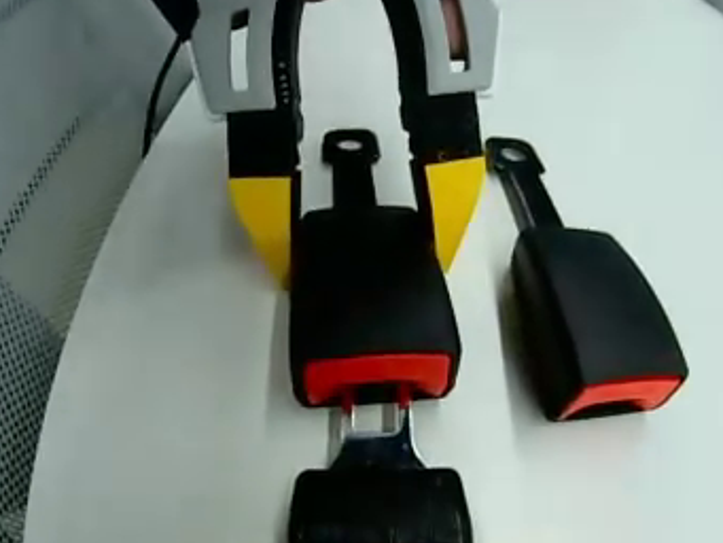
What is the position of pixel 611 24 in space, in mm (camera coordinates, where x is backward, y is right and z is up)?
(-457, 316, 336)

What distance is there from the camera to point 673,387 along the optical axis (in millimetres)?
127

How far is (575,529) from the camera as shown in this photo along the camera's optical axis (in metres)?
0.12

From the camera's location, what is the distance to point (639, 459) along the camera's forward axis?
0.14m

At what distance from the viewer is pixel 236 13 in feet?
0.40

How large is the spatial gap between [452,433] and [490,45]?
135 millimetres

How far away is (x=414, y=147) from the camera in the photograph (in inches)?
6.08

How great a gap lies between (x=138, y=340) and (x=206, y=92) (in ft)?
0.33

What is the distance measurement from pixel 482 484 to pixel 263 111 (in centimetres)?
14.3

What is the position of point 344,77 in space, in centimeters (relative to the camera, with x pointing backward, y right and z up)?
(-29.7, -1.2, 13.7)

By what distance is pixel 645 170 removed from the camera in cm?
24.7

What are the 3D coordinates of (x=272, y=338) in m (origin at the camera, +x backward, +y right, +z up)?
(-0.169, -0.034, -0.025)

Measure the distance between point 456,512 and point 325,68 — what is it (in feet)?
0.97

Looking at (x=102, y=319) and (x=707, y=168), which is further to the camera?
(x=707, y=168)

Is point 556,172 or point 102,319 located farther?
point 556,172

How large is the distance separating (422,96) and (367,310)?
74 millimetres

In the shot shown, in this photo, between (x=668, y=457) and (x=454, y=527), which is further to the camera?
(x=668, y=457)

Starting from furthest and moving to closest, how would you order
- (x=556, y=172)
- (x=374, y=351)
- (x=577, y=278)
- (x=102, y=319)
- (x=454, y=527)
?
(x=556, y=172) → (x=102, y=319) → (x=577, y=278) → (x=374, y=351) → (x=454, y=527)

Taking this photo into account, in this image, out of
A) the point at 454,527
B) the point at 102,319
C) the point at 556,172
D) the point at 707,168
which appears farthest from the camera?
the point at 707,168

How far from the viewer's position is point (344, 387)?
13.8 cm

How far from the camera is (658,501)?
126mm

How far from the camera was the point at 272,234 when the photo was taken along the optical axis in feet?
0.53

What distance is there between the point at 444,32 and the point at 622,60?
367mm
